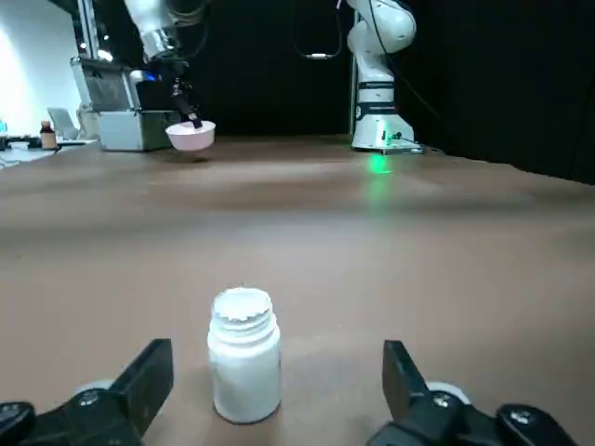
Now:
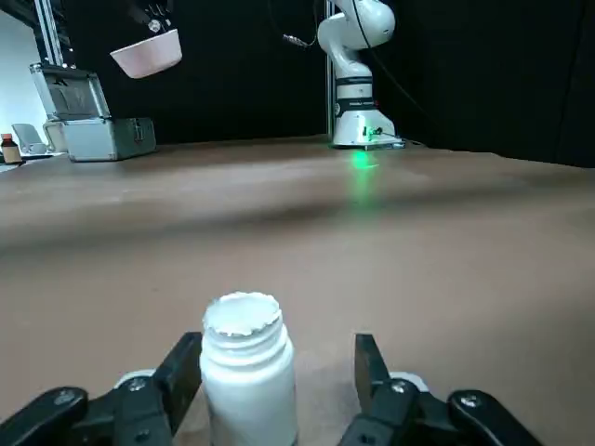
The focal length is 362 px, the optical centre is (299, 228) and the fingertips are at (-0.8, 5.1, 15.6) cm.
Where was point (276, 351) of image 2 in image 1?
[265, 334]
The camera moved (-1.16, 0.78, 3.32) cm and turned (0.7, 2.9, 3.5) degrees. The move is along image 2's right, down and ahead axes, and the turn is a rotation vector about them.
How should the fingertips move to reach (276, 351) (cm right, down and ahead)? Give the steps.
In image 1: (265, 334)
Lens distortion: small
Without the rotation = (265, 334) rotated by (-0.7, -2.9, -3.5) degrees = (253, 342)
Shift in x = 253 - 276 = -23 px
Pixels from centre = 253 - 299 = -46 px
Depth = (focal length · move right - pixels from centre · move ahead) / shift = (362 · (-1.16) - (-46) · 3.32) / (-23) = (-419.92 - (-152.72)) / (-23) = -267.2 / (-23) = 11.6 cm
Right of the camera = (x - centre x) · depth / focal length = (276 - 299) · 11.6 / 362 = -0.7 cm
Down from the camera = (y - centre y) · depth / focal length = (351 - 228) · 11.6 / 362 = 3.9 cm
Offset = (right, down, depth) - fingertips = (-0.7, 3.9, 11.6) - (-0.8, 5.1, 15.6) = (0.1, -1.2, -4.0) cm
Between the fingers? maybe
